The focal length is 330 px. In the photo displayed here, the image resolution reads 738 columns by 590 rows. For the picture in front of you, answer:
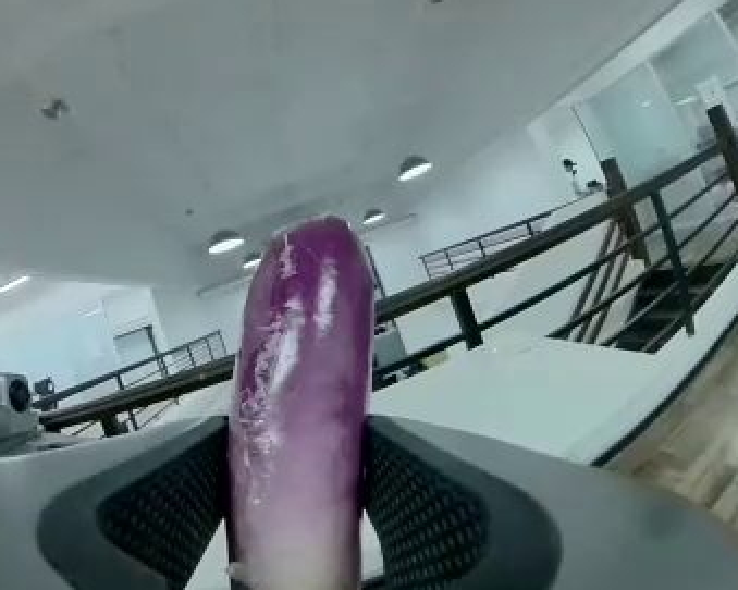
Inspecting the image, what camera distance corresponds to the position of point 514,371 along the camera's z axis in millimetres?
898

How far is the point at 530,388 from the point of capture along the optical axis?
0.771 m

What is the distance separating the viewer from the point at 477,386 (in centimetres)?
90.5

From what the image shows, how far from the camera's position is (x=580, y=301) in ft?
10.998

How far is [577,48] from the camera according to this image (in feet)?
9.188

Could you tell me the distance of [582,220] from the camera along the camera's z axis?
1.452 metres
